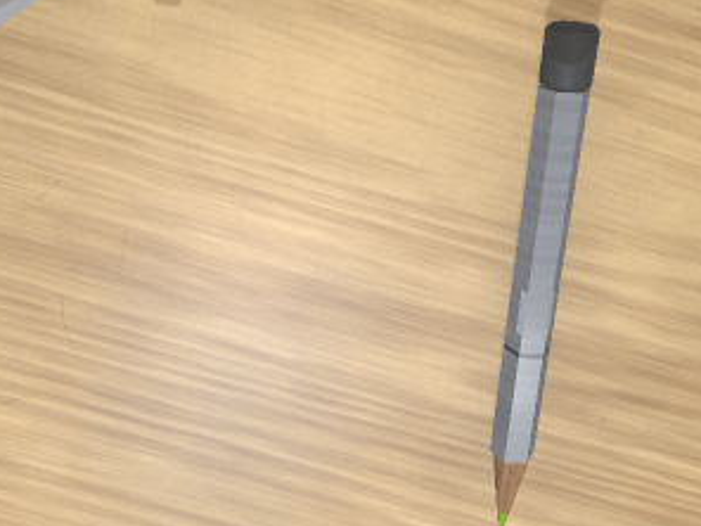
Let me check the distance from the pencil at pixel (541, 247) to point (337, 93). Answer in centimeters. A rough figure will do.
About 6 centimeters apart.

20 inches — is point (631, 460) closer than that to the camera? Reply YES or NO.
YES

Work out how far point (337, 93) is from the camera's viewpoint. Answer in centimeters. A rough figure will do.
Depth: 18 centimeters.

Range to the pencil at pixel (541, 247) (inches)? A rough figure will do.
That's 7 inches.

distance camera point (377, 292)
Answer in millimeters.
Depth: 202 millimeters.

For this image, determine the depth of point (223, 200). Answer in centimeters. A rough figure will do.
19 centimeters from the camera.

